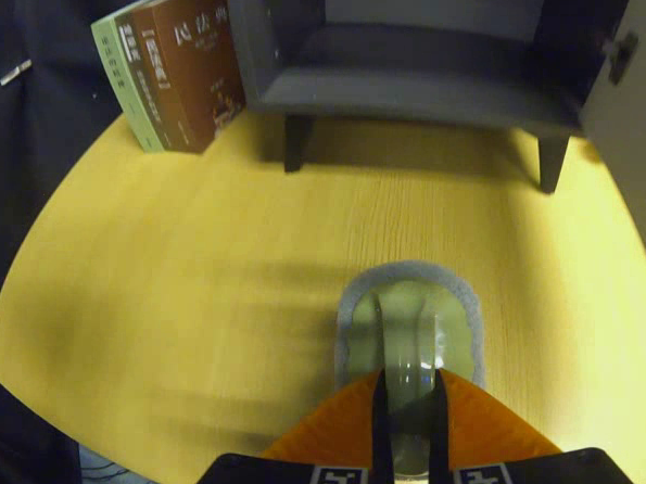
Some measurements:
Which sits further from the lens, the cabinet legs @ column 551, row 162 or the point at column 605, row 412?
the cabinet legs @ column 551, row 162

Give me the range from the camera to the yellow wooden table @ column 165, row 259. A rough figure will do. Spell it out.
thirty-eight centimetres

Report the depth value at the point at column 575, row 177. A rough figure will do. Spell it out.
thirty-six centimetres

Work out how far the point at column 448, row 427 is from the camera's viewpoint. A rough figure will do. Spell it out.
nine centimetres

